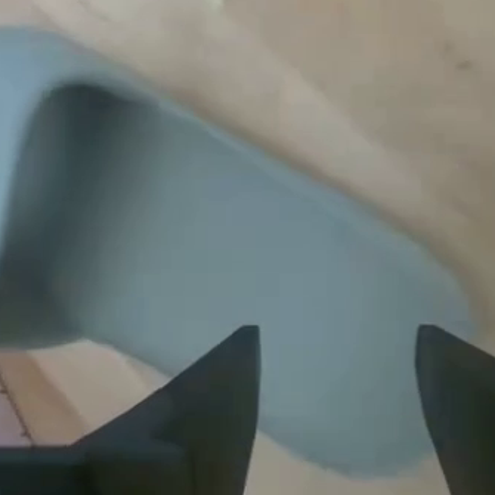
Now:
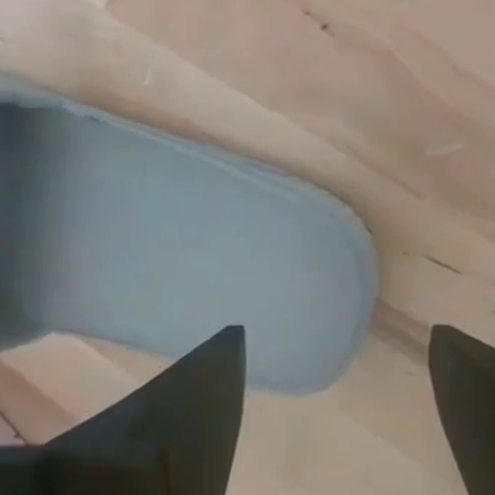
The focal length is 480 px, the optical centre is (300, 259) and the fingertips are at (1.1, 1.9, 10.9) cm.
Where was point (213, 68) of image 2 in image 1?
[325, 89]
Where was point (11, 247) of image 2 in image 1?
[69, 241]
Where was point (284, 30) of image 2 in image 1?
[415, 62]
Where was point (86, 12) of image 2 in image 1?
[202, 10]
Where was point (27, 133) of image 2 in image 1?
[113, 124]
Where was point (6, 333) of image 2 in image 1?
[38, 330]
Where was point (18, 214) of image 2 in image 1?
[83, 207]
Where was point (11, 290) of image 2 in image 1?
[59, 287]
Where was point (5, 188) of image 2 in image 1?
[76, 176]
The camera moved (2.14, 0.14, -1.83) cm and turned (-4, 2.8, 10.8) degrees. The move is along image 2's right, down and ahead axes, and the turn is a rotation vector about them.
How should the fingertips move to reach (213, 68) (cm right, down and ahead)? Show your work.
Same point in image 1: (325, 89)
Lens distortion: small
Corrected for the turn = (325, 89) rotated by (4, -2.8, -10.8) degrees = (266, 51)
Shift in x = 266 − 213 = 53 px
Pixels from centre = 266 − 300 = -34 px
Depth = (focal length × move right − pixels from centre × move ahead) ÷ shift = (480 × 2.14 − (-34) × (-1.83)) ÷ 53 = (1027.2 − 62.22) ÷ 53 = 964.98 ÷ 53 = 18.2 cm
Right of the camera = (x − centre x) × depth ÷ focal length = (213 − 300) × 18.2 ÷ 480 = -3.3 cm
Down from the camera = (y − centre y) × depth ÷ focal length = (68 − 259) × 18.2 ÷ 480 = -7.2 cm
Offset = (right, down, depth) − fingertips = (-3.3, -7.2, 18.2) − (1.1, 1.9, 10.9) = (-4.4, -9.1, 7.3) cm
If I closed now, would that point be between the fingertips? no
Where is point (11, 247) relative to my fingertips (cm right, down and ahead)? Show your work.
Same point in image 1: (69, 241)
Lens distortion: small
Corrected for the turn = (69, 241) rotated by (4, -2.8, -10.8) degrees = (37, 254)
Shift in x = 37 − 11 = 26 px
Pixels from centre = 37 − 300 = -263 px
Depth = (focal length × move right − pixels from centre × move ahead) ÷ shift = (480 × 2.14 − (-263) × (-1.83)) ÷ 26 = (1027.2 − 481.29) ÷ 26 = 545.91 ÷ 26 = 21.0 cm
Right of the camera = (x − centre x) × depth ÷ focal length = (11 − 300) × 21.0 ÷ 480 = -12.6 cm
Down from the camera = (y − centre y) × depth ÷ focal length = (247 − 259) × 21.0 ÷ 480 = -0.5 cm
Offset = (right, down, depth) − fingertips = (-12.6, -0.5, 21.0) − (1.1, 1.9, 10.9) = (-13.7, -2.4, 10.1) cm
If I closed now, would that point be between the fingertips? no
